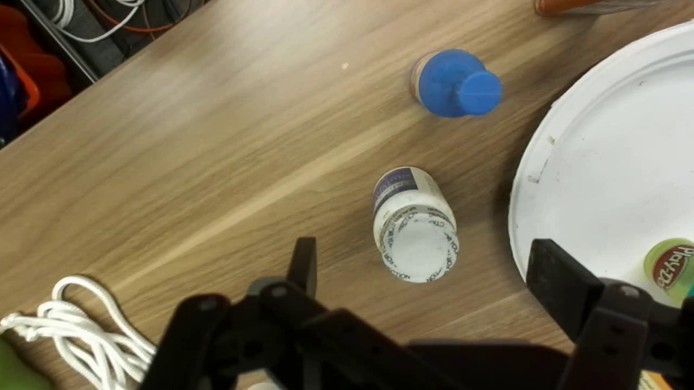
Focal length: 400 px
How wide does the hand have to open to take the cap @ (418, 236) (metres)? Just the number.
0.038
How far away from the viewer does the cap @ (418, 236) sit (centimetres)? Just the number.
19.9
